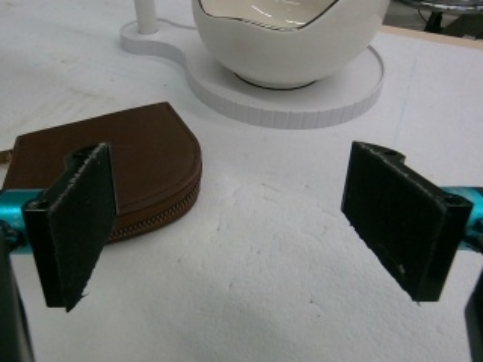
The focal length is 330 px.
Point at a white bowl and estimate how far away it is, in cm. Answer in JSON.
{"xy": [284, 41], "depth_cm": 19.6}
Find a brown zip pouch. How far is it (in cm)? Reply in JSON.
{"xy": [156, 153], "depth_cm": 18.1}
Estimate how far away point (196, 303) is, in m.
0.150
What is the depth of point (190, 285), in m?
0.156
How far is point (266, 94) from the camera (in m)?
0.246
